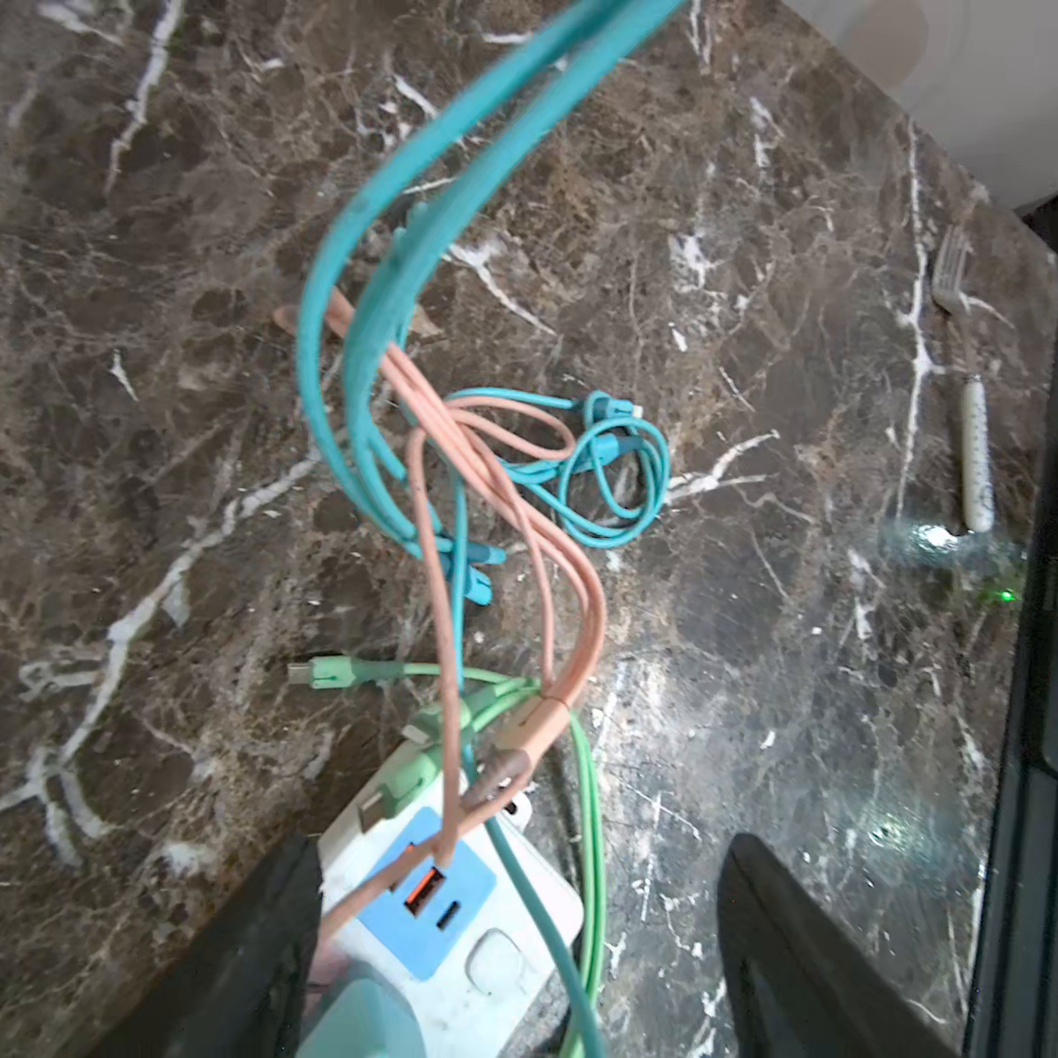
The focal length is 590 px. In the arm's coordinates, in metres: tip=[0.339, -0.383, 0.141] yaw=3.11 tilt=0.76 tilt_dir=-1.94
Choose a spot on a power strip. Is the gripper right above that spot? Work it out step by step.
Power strip: pixel (470, 1001)
Where the gripper would land: (421, 785)
Gap right in the picture: about 0.018 m
Gap up in the picture: about -0.058 m
Picture right, in the arm's axes = (cos(yaw), sin(yaw)) = (cos(3.11), sin(3.11)) = (-1.000, 0.032)
Picture up, in the arm's axes = (-sin(yaw), cos(yaw)) = (-0.032, -1.000)
Move = gap right * picture right + gap up * picture up = 0.018 * (-1.000, 0.032) + (-0.058) * (-0.032, -1.000) = (-0.016, 0.059) m
Target = tip + move = (0.339, -0.383) + (-0.016, 0.059) = (0.323, -0.324) m
Distance to move = sqrt((-0.016)^2 + 0.059^2) = 0.061 m
Lined up (within 0.02 m)? 0.061 >= 0.02, so no
